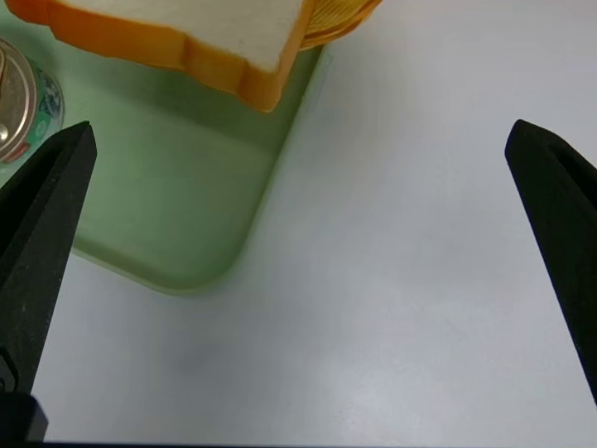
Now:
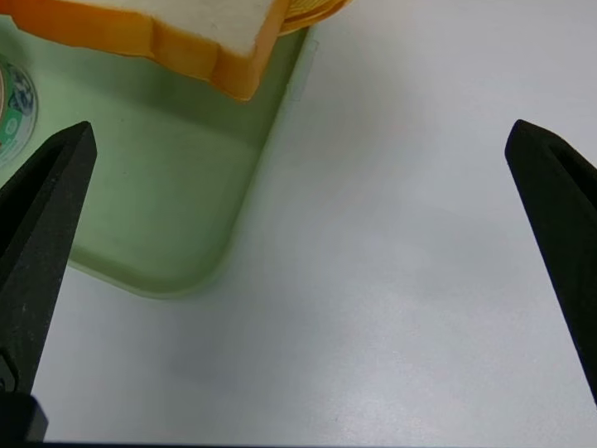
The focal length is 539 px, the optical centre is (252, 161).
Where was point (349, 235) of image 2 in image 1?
[358, 239]
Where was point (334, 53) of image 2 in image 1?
[347, 66]
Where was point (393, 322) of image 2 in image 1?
[398, 322]
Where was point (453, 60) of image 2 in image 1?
[460, 76]
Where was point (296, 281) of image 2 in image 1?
[307, 282]
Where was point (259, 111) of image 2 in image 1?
[275, 119]
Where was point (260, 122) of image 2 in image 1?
[276, 130]
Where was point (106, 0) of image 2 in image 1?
[141, 15]
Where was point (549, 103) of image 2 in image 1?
[549, 118]
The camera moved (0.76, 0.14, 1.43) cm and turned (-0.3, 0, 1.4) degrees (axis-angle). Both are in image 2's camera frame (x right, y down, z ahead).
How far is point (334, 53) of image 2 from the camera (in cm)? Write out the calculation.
Same point in image 1: (347, 66)
Lens distortion: small
Corrected for the turn = (347, 66) rotated by (0.3, 0, -1.4) degrees = (345, 61)
Disparity in x = 345 - 334 = 11 px
Pixels from centre = 345 - 252 = 93 px
Depth = (focal length × move right - pixels from centre × move ahead) / disparity = (539 × 0.76 - 93 × 1.43) / 11 = (409.64 - 132.99) / 11 = 276.65 / 11 = 25.1 cm
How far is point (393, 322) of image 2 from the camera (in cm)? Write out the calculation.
Same point in image 1: (398, 322)
Lens distortion: small
Corrected for the turn = (398, 322) rotated by (0.3, 0, -1.4) degrees = (402, 315)
Disparity in x = 402 - 393 = 9 px, too small to triangulate
Estimated depth ≈ 24.5 cm
